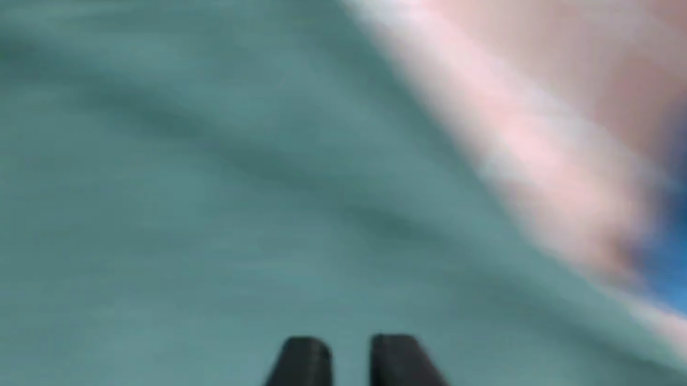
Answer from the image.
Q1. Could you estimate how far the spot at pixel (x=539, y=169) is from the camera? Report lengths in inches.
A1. 8.9 inches

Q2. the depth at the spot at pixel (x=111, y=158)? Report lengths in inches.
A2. 8.5 inches

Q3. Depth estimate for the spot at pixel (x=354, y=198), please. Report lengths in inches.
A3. 8.7 inches

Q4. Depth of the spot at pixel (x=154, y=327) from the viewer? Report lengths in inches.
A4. 8.2 inches

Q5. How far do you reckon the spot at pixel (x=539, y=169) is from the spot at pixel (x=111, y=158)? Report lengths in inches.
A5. 4.4 inches

